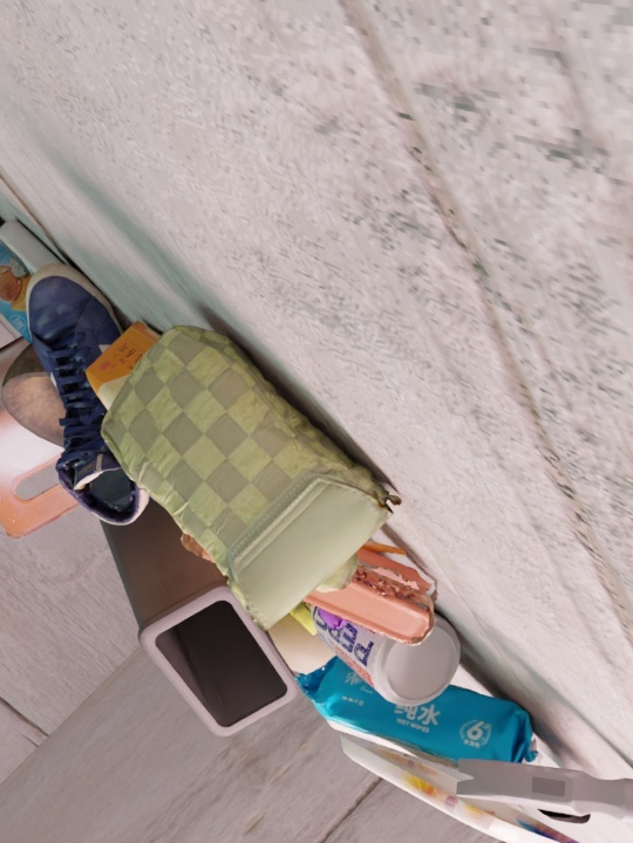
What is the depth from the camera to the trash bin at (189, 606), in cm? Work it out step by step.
Edges: (112, 525), (266, 716)
Actual size parallel to the image plane ~ 24.2 cm
Size in the image = sqrt((266 - 112)**2 + (716 - 525)**2) = 245 px
Focal length ~ 1080 px
Depth = focal length * actual size / size in the image = 1080 * 24.2 / 245 = 106.7 cm
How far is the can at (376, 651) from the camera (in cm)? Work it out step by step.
Edges: (317, 635), (460, 644)
Actual size parallel to the image plane ~ 11.9 cm
Size in the image = sqrt((460 - 317)**2 + (644 - 635)**2) = 143 px
Depth = focal length * actual size / size in the image = 1080 * 11.9 / 143 = 89.9 cm
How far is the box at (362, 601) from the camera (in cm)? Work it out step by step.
Edges: (183, 534), (426, 637)
Actual size parallel to the image plane ~ 18.1 cm
Size in the image = sqrt((426 - 183)**2 + (637 - 534)**2) = 264 px
Depth = focal length * actual size / size in the image = 1080 * 18.1 / 264 = 74.0 cm
